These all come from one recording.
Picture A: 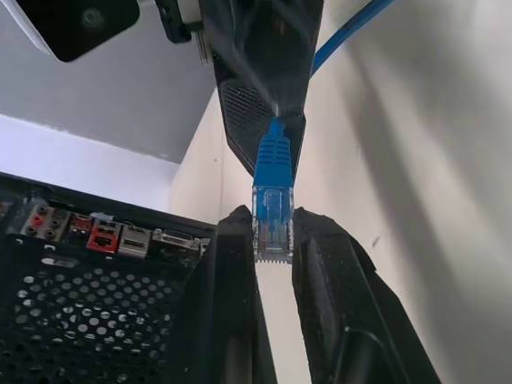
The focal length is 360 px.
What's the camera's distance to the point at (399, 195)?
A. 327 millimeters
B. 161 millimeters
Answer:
B.
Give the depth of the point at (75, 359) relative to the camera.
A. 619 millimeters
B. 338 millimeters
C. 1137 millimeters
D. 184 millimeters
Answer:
D.
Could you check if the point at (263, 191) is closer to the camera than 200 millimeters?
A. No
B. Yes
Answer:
B.
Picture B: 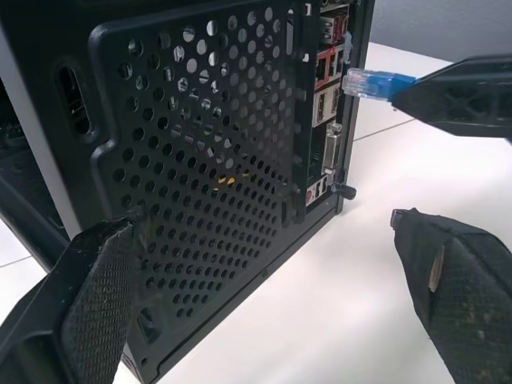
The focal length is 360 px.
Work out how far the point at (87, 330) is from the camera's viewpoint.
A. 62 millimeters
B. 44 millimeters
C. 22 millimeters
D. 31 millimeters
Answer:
A.
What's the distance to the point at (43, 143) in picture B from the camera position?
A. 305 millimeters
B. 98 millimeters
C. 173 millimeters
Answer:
B.
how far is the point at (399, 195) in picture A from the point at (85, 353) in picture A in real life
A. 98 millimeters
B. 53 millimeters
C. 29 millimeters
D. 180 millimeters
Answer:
D.
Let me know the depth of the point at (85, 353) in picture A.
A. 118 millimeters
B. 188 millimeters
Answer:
B.
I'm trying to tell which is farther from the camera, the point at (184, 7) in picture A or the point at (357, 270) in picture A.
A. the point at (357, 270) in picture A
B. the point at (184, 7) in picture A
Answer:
B.
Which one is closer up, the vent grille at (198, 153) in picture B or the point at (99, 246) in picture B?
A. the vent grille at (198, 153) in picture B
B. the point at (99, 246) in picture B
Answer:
B.
